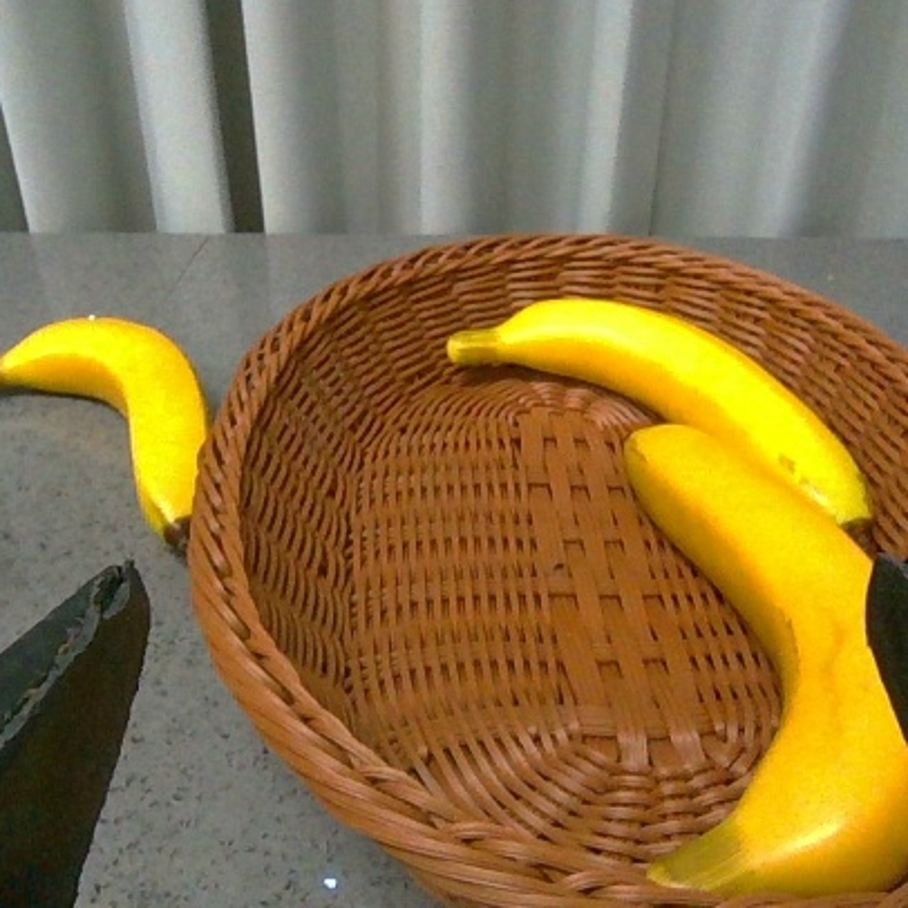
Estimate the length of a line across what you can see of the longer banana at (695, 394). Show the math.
Actual span ≈ 15.8 cm
Edges: (511, 317), (854, 460)
Span in pixels = √((854 − 511)² + (460 − 317)²) = 372 px
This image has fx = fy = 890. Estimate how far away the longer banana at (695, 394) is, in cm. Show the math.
Distance = focal length × actual span ÷ span in pixels = 890 × 15.8 ÷ 372 = 37.8 cm
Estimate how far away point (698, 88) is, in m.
0.623
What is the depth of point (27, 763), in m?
0.075
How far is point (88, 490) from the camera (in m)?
0.374
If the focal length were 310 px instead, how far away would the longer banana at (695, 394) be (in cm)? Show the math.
Distance = focal length × actual span ÷ span in pixels = 310 × 15.8 ÷ 372 = 13.2 cm
